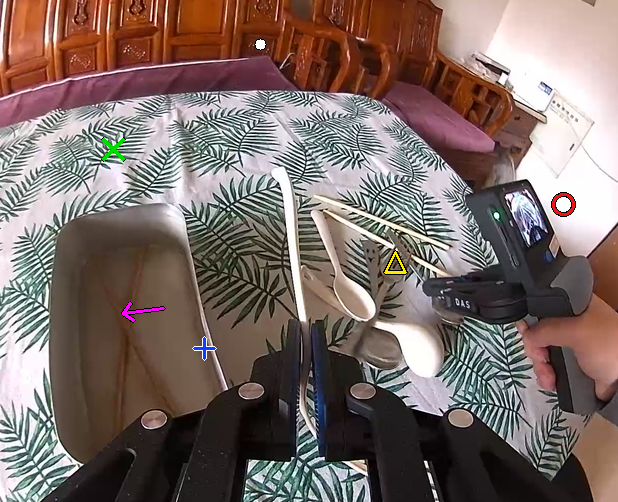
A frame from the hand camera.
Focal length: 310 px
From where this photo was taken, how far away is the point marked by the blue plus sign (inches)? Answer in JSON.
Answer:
{"result_in": 9.4}
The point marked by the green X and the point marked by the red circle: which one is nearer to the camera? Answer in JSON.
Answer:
{"result": "point marked by the green X"}
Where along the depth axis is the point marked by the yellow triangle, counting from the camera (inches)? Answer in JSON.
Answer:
{"result_in": 14.0}
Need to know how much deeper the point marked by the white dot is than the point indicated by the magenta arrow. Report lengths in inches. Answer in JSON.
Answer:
{"result_in": 31.1}
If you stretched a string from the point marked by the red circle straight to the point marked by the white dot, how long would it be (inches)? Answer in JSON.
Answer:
{"result_in": 67.4}
